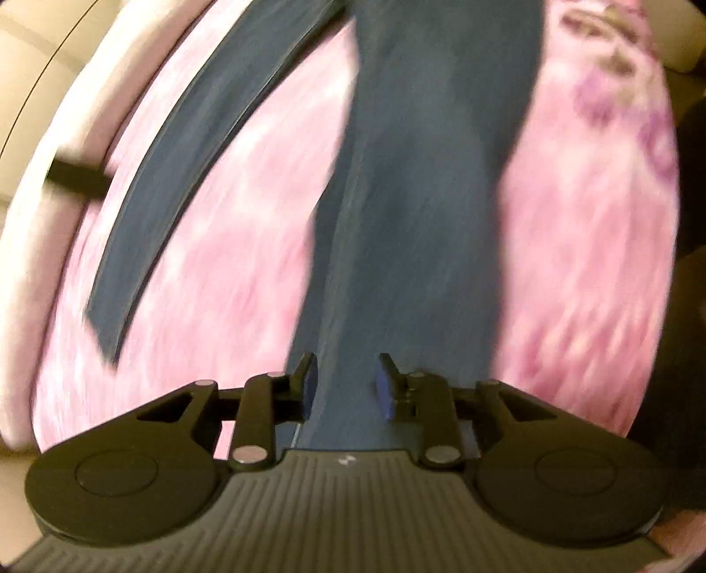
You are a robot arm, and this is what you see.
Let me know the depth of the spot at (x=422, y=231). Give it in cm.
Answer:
21.4 centimetres.
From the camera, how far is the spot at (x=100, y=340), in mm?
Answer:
330 millimetres.
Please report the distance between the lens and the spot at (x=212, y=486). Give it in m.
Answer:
0.051 metres.
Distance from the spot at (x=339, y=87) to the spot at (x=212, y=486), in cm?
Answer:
31.8 centimetres.
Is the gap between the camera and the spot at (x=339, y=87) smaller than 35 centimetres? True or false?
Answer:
True.
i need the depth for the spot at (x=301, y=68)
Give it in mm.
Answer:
292 millimetres.
